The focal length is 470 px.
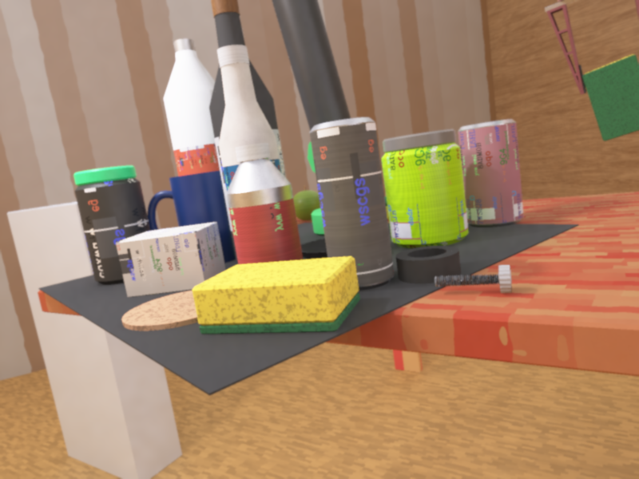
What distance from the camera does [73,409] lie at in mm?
1829

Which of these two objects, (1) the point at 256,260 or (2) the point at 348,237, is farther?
(1) the point at 256,260

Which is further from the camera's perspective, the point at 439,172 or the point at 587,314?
the point at 439,172

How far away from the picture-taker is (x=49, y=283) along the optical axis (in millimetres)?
1719

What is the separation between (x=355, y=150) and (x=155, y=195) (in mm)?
328

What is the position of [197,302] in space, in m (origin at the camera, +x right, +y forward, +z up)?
(-0.083, 0.324, -0.043)

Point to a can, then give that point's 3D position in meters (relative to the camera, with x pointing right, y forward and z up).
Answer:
(353, 197), at (0.026, 0.364, 0.032)

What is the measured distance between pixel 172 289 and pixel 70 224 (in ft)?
4.20

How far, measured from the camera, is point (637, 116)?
2.062ft

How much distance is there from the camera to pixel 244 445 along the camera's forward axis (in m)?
1.83

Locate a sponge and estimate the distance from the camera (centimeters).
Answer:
(615, 96), 63.3 centimeters

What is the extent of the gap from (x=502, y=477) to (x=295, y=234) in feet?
4.57

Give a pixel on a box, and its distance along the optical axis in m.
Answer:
[170,259], 0.466 m

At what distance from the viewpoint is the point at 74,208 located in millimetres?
1523

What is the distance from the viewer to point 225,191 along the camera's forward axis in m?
0.56

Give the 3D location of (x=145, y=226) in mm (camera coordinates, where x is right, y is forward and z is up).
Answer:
(-209, 572, 16)

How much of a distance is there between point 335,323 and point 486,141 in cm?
34.7

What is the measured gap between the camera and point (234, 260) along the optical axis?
1.955 ft

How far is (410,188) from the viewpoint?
0.49 metres

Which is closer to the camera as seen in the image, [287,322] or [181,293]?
[287,322]
